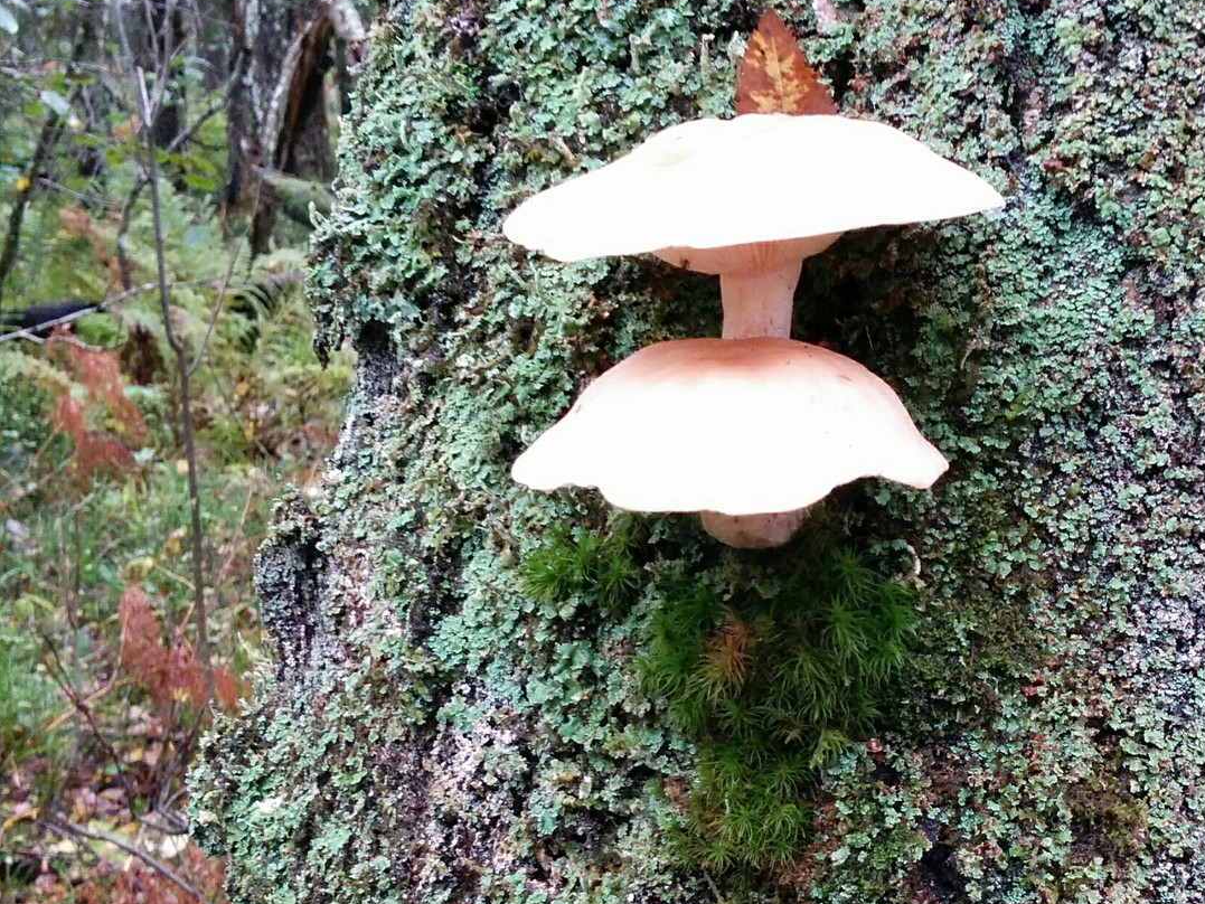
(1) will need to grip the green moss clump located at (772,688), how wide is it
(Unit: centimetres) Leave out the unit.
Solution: 6.3
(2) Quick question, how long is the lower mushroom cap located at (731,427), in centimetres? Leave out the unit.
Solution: 8.8
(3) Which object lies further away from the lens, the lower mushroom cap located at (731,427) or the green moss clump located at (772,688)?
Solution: green moss clump
